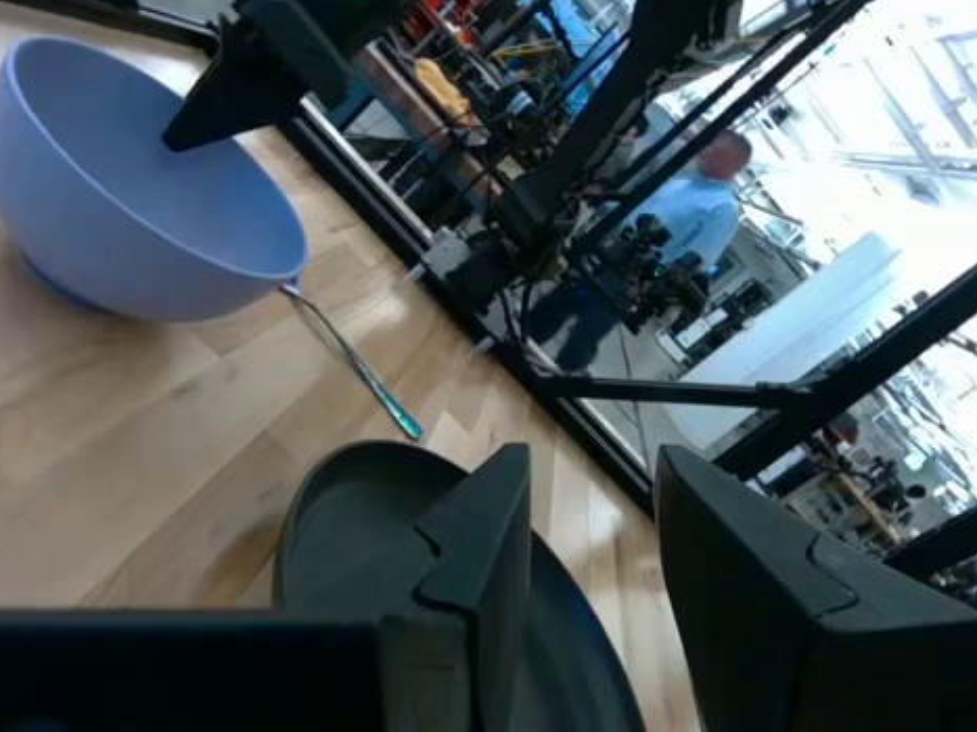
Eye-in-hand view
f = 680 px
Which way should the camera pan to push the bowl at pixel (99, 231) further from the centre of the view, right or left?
Right
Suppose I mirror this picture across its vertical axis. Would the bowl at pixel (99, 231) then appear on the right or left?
Right
